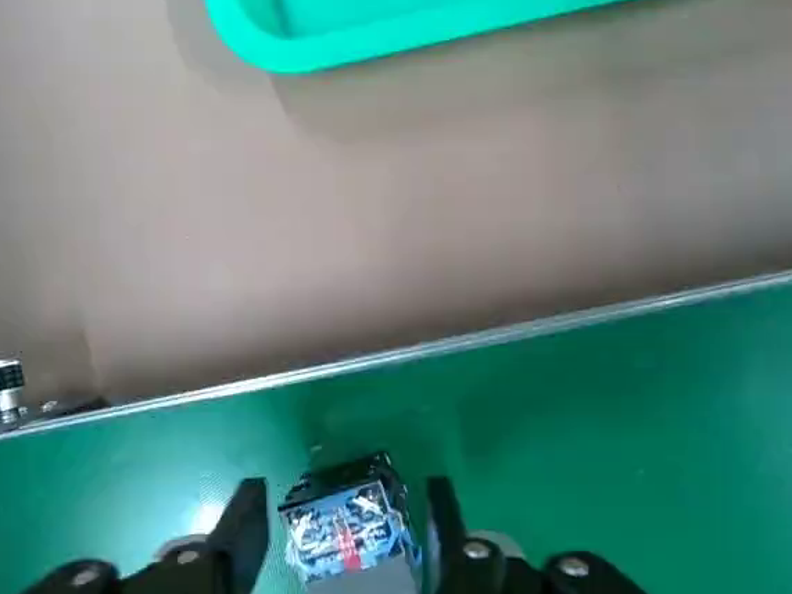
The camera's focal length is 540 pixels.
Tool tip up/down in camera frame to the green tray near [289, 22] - up
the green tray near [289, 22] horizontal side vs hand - left
